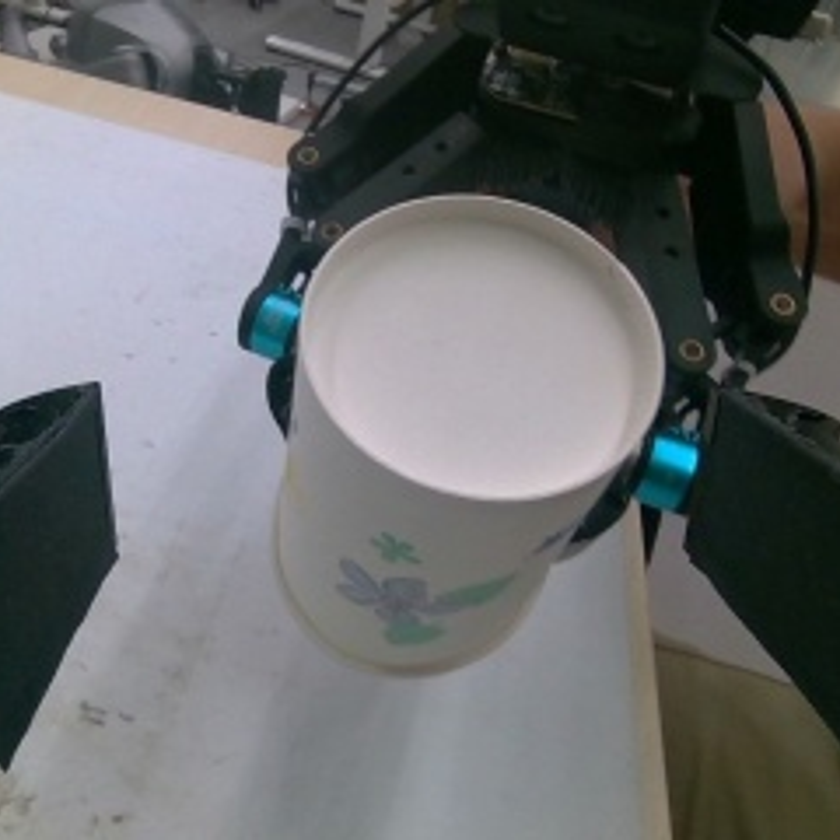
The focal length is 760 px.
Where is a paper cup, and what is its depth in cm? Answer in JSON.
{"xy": [467, 421], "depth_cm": 10.9}
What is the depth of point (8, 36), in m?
2.00
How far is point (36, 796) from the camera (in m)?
0.20
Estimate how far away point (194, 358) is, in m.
0.34
